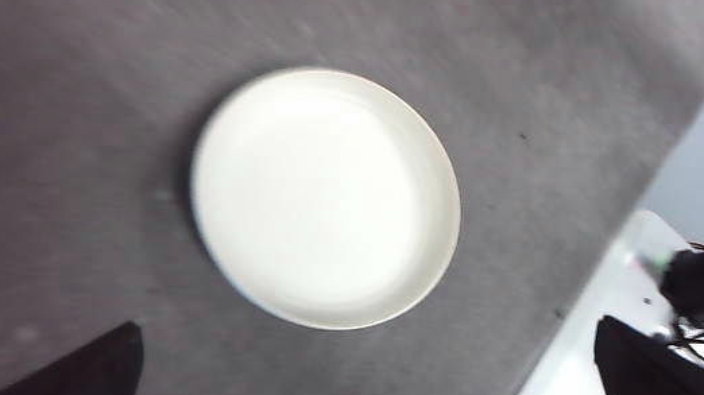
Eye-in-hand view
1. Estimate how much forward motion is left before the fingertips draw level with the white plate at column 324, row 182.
Approx. 34.9 cm.
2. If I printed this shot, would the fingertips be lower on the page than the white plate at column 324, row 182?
Yes.
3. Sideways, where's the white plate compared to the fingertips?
Something like 3.9 cm to the left.
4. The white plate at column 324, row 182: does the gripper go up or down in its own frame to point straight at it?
Move down.
